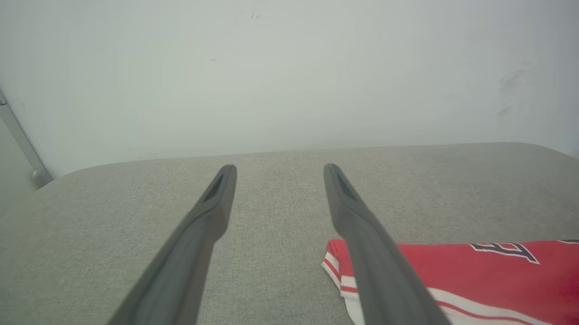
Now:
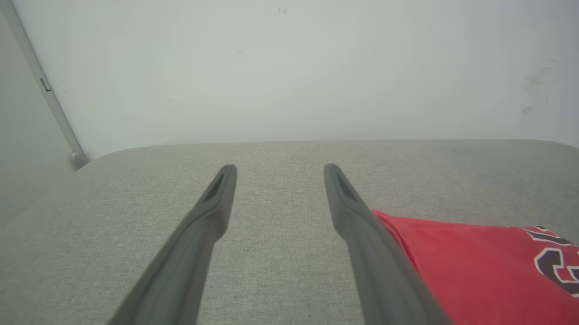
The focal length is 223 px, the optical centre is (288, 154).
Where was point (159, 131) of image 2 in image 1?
[128, 144]
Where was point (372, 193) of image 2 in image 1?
hidden
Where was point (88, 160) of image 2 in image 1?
[52, 178]
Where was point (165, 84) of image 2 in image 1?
[132, 94]
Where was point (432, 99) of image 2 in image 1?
[411, 105]
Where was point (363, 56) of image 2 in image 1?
[341, 62]
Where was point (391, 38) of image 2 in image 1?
[367, 44]
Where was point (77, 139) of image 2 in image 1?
[38, 155]
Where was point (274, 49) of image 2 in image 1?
[248, 56]
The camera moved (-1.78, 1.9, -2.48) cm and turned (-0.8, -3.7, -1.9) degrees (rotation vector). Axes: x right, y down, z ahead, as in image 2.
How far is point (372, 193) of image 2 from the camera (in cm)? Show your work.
Match in image 1: hidden, so can't triangulate
Depth ~ 30.3 cm
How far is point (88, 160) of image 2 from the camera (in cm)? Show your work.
Match in image 1: (52, 178)
Lens distortion: too large to triangulate
Depth ~ 72.8 cm
